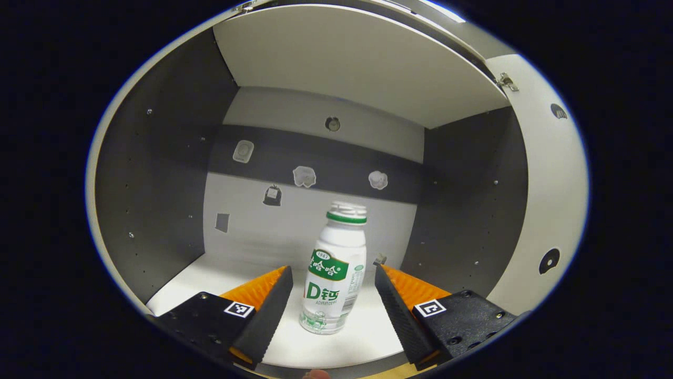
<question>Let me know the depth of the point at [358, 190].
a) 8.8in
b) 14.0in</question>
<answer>b) 14.0in</answer>
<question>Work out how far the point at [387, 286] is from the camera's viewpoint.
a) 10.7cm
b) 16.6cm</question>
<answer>a) 10.7cm</answer>
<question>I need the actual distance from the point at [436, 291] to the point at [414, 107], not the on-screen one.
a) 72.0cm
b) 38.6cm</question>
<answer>b) 38.6cm</answer>
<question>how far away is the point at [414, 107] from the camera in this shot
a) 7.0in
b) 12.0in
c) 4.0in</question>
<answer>b) 12.0in</answer>
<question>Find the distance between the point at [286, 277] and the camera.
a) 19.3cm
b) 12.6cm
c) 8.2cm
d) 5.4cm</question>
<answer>b) 12.6cm</answer>
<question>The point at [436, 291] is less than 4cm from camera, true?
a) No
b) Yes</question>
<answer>a) No</answer>
